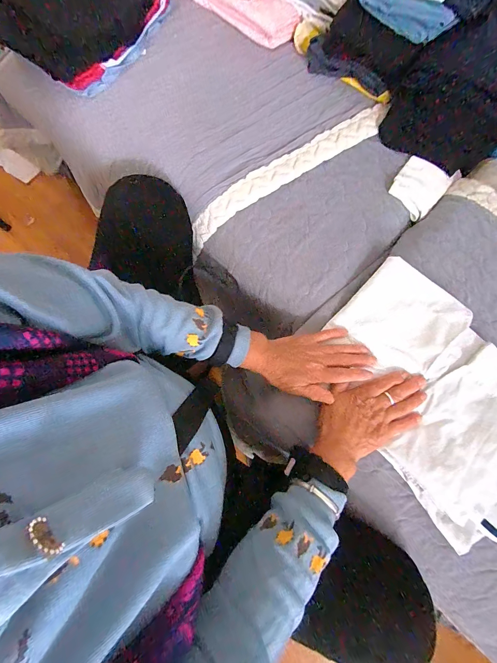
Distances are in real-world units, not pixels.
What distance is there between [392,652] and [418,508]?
16.0 centimetres

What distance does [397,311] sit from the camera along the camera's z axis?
45.1cm

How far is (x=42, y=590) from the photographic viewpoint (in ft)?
0.431

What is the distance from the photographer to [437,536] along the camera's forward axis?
0.406m

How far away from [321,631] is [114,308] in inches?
18.63

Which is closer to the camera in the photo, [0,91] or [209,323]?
[209,323]

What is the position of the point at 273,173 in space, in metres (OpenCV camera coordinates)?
(0.044, -0.275, 0.509)

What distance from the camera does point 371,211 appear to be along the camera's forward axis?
50.3cm

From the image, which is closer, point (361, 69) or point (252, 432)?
point (252, 432)

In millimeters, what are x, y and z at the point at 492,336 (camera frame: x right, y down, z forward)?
(384, 9, 457)

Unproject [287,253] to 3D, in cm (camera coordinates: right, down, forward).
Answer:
(6.7, -13.3, 49.6)

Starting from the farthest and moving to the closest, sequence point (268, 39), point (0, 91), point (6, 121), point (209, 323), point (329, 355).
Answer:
1. point (6, 121)
2. point (0, 91)
3. point (268, 39)
4. point (329, 355)
5. point (209, 323)

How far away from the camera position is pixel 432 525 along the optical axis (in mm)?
408

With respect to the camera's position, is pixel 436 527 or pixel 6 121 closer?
pixel 436 527

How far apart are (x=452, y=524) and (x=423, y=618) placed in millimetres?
113

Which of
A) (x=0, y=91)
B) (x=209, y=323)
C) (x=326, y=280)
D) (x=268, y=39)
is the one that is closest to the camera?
(x=209, y=323)

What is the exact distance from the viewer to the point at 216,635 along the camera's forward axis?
0.811 feet

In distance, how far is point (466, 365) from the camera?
0.428 metres

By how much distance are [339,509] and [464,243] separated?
442 millimetres

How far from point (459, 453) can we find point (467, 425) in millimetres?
42

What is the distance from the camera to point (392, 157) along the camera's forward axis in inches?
20.63

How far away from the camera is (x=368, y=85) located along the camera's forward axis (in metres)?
0.531

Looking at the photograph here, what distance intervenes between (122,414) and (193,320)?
17.4cm
